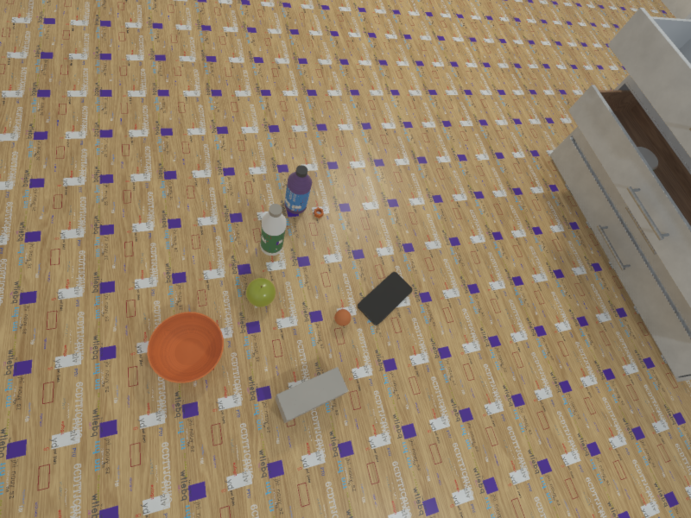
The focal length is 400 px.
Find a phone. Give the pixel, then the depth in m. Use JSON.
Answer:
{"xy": [384, 298], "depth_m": 1.070}

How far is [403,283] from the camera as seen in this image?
1.10 meters

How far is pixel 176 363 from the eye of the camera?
88.9 centimetres

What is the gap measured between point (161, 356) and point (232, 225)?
1.244 ft

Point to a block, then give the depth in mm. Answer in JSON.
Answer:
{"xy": [311, 394], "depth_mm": 865}

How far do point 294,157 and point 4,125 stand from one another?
0.78 metres

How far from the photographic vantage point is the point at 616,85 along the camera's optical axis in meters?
1.81

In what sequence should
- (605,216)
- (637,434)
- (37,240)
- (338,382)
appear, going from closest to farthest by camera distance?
(338,382) < (37,240) < (637,434) < (605,216)

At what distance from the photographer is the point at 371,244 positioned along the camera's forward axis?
1147 millimetres

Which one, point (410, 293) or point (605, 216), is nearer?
point (410, 293)

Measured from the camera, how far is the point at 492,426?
0.99m

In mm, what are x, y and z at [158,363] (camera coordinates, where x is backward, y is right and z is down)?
(-861, -407, 227)

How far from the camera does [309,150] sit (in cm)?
125.3

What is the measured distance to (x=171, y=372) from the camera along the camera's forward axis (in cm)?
86.6

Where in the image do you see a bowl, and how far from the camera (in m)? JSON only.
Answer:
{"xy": [185, 347], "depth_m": 0.910}

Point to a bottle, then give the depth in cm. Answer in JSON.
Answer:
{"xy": [273, 230], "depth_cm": 95.0}

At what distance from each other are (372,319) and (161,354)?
19.98 inches

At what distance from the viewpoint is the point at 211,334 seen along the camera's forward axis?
3.018 feet

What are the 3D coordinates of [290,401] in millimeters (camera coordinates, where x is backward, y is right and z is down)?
(-849, -118, 307)

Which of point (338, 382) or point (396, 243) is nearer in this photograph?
point (338, 382)

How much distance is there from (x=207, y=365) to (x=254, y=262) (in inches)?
11.31
